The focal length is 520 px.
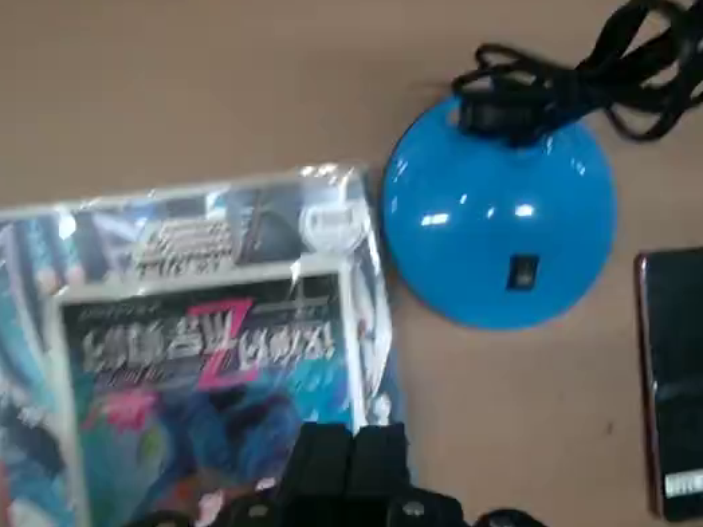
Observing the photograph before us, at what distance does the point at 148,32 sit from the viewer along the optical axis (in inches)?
11.19

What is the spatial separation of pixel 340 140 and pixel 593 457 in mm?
242

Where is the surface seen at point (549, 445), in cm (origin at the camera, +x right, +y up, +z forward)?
(11.9, -11.0, 29.9)

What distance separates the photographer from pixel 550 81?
0.692ft

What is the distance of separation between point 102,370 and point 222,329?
0.180ft

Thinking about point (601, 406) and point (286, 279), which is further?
point (601, 406)

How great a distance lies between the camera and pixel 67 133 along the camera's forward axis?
0.915 feet

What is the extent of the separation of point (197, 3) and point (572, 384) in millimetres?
301

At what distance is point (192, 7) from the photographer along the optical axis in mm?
287

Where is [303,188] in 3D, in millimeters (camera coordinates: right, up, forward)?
(-25, 40, 282)

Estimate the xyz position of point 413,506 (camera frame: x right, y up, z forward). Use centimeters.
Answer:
(1.2, -4.6, 9.5)

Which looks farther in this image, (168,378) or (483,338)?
(483,338)

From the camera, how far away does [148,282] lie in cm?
24.4

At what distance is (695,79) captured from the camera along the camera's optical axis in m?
0.137

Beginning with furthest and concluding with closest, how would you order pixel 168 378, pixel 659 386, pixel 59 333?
pixel 659 386
pixel 168 378
pixel 59 333

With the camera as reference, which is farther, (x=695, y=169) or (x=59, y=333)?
(x=695, y=169)

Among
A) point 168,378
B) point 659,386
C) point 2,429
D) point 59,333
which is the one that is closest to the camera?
point 59,333

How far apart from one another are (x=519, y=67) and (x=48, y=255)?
245 millimetres

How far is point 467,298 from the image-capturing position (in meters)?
0.287

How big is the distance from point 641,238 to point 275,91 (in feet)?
0.763

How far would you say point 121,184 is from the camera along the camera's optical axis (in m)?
0.280

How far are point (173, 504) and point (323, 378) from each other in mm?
93

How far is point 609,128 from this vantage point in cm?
30.7
